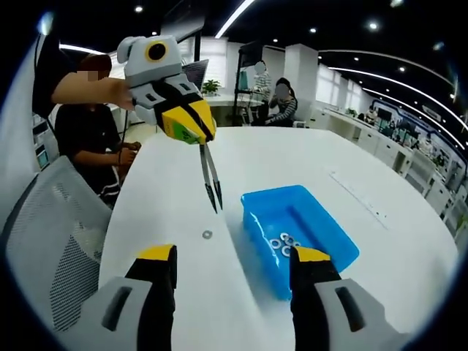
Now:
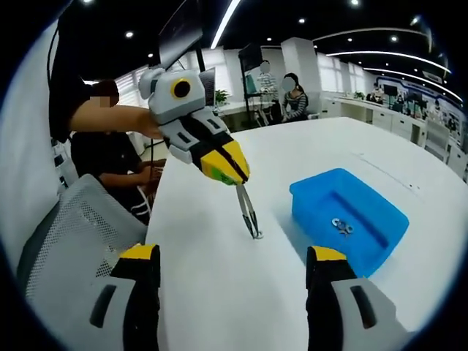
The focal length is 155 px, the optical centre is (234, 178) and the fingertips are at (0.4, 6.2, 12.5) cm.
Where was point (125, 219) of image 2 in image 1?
[94, 202]
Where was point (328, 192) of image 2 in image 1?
[285, 207]
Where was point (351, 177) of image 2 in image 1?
[309, 196]
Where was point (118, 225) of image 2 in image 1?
[87, 207]
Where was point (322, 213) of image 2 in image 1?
[273, 226]
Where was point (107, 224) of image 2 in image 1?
[78, 205]
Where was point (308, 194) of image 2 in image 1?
[260, 206]
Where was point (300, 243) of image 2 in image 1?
[244, 252]
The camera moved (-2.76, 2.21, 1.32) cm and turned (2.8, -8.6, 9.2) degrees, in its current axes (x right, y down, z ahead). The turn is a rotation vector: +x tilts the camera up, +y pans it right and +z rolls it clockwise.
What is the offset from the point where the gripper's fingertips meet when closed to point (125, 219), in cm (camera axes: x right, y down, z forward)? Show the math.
Match in image 1: (94, 202)
Lens distortion: too large to triangulate
Estimated depth ≈ 22.2 cm
Right of the camera ≈ -19.8 cm
Down from the camera ≈ 7.5 cm
From the fingertips = (right, down, depth) - fingertips = (-19.8, 7.5, 22.2) - (0.4, 6.2, 12.5) = (-20.2, 1.3, 9.7) cm
Between the fingers? no
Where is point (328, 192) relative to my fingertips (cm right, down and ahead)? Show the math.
Match in image 1: (285, 207)
Lens distortion: too large to triangulate
Estimated depth ≈ 24.5 cm
Right of the camera ≈ 17.2 cm
Down from the camera ≈ 2.6 cm
From the fingertips = (right, down, depth) - fingertips = (17.2, 2.6, 24.5) - (0.4, 6.2, 12.5) = (16.8, -3.6, 12.0) cm
Between the fingers? no
